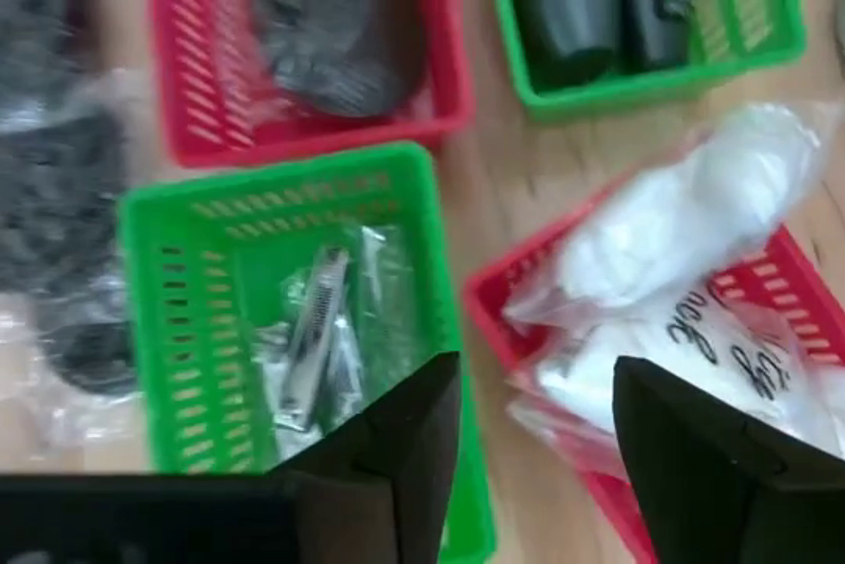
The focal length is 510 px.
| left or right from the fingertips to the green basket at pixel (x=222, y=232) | Left |
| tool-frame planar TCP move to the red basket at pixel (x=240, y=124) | Left: 0.120m / up: 0.043m |
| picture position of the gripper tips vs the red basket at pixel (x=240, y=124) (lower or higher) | Lower |
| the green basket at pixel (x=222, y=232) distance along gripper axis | 0.115m |
